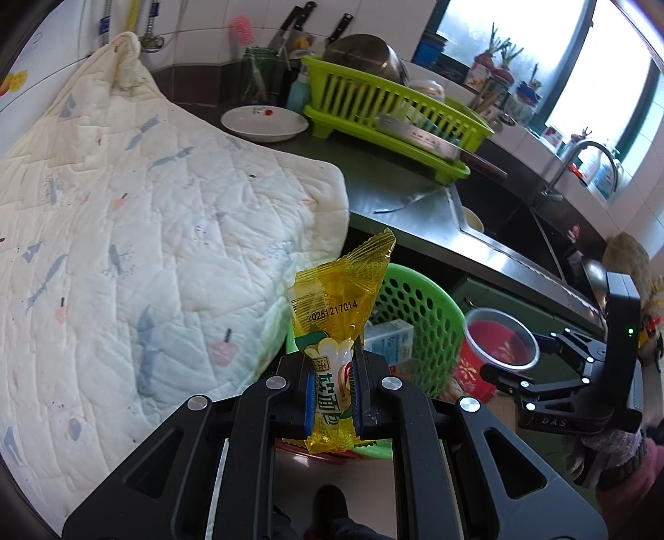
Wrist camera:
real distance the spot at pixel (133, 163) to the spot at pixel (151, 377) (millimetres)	357
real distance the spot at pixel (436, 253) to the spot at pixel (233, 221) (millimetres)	320
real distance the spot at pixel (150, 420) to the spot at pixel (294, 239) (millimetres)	269
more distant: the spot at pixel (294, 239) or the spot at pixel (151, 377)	spot at pixel (294, 239)
